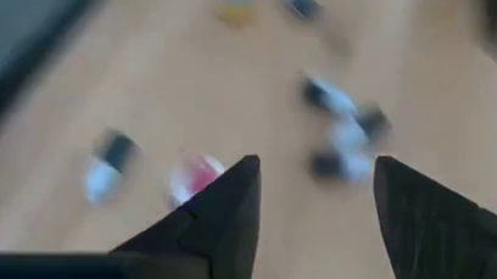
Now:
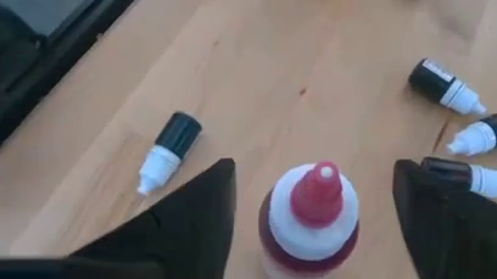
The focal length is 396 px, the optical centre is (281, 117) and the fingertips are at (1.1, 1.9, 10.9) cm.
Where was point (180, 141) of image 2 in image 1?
[119, 158]
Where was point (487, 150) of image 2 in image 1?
[358, 142]
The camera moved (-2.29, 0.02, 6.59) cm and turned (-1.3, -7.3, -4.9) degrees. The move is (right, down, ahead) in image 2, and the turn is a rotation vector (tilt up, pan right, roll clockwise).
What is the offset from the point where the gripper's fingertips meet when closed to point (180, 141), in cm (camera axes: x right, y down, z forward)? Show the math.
In image 1: (119, 158)
Lens distortion: small
Without the rotation = (119, 158) rotated by (1.3, 7.3, 4.9) degrees = (173, 136)
Shift in x = 173 - 180 = -7 px, too small to triangulate
Depth by eye ≈ 21.6 cm
Right of the camera = (x - centre x) × depth / focal length = (180 - 281) × 21.6 / 396 = -5.5 cm
Down from the camera = (y - centre y) × depth / focal length = (141 - 117) × 21.6 / 396 = 1.3 cm
Offset = (right, down, depth) - fingertips = (-5.5, 1.3, 21.6) - (1.1, 1.9, 10.9) = (-6.6, -0.6, 10.7) cm
Between the fingers? no
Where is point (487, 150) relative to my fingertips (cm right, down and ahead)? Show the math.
In image 1: (358, 142)
Lens distortion: small
Without the rotation = (358, 142) rotated by (1.3, 7.3, 4.9) degrees = (410, 143)
Shift in x = 410 - 487 = -77 px
Pixels from centre = 410 - 281 = 129 px
Depth = (focal length × move right - pixels from centre × move ahead) / shift = (396 × (-2.29) - 129 × 6.59) / (-77) = (-906.84 - 850.11) / (-77) = -1756.95 / (-77) = 22.8 cm
Right of the camera = (x - centre x) × depth / focal length = (487 - 281) × 22.8 / 396 = 11.9 cm
Down from the camera = (y - centre y) × depth / focal length = (150 - 117) × 22.8 / 396 = 1.9 cm
Offset = (right, down, depth) - fingertips = (11.9, 1.9, 22.8) - (1.1, 1.9, 10.9) = (10.8, 0.0, 11.9) cm
Between the fingers? no
